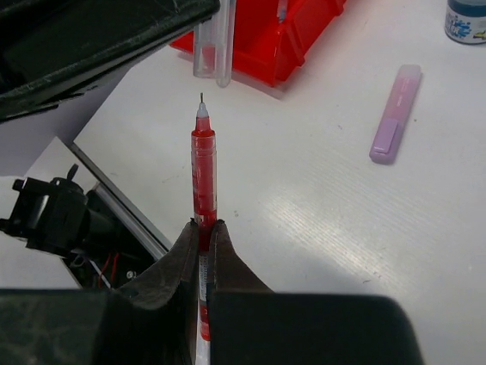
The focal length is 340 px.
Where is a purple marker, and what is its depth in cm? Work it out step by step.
Location: (389, 135)
Endpoints: (384, 110), (408, 118)
Apparent size = √((408 - 384)² + (118 - 110)²) = 25 px
Actual size ≈ 2.5 cm
Distance from the camera = focal length × actual size / apparent size = 340 × 2.5 / 25 = 34.0 cm
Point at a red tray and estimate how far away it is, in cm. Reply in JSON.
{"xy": [318, 2], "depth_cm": 41.4}
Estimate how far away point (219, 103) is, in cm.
50.0
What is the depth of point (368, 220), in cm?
33.9
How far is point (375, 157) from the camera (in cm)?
35.2
